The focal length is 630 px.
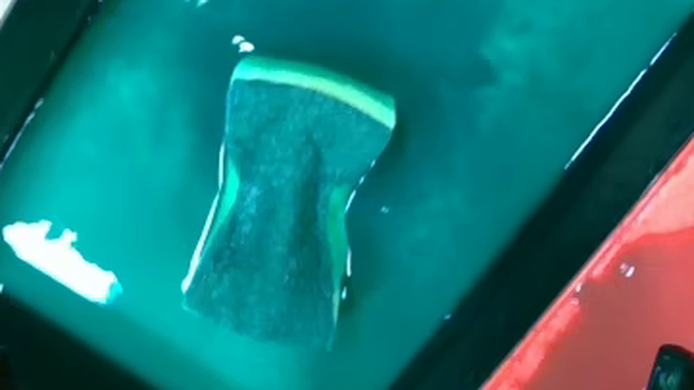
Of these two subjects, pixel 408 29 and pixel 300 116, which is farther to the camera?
pixel 408 29

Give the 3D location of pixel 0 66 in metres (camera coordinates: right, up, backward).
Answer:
(-0.109, 0.040, -0.191)

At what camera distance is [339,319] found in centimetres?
24.3

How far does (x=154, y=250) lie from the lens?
0.238 meters

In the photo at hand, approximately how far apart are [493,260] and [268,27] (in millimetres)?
119

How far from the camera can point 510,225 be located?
0.767 ft

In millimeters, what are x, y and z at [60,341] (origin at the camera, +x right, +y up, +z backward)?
(-111, -57, -243)

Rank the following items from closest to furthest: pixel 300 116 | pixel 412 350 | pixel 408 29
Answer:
pixel 300 116, pixel 408 29, pixel 412 350

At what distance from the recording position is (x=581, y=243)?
21.3 centimetres

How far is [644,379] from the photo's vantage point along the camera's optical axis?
9.86 inches

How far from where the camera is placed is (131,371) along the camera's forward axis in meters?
0.249

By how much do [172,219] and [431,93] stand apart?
0.351ft

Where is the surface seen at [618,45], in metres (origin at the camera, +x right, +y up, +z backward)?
(0.095, 0.053, -0.217)

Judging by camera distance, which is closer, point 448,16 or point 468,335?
point 448,16

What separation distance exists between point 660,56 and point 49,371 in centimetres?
24.8

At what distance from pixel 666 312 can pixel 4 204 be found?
25.6 centimetres

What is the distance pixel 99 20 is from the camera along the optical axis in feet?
0.710

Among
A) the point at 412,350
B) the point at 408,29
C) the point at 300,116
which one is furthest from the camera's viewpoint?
the point at 412,350

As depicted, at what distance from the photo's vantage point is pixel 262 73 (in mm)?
195

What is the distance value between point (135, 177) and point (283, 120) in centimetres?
7.0

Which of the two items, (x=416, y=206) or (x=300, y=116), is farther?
(x=416, y=206)

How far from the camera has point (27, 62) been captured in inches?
8.00

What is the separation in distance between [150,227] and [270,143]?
0.221 feet
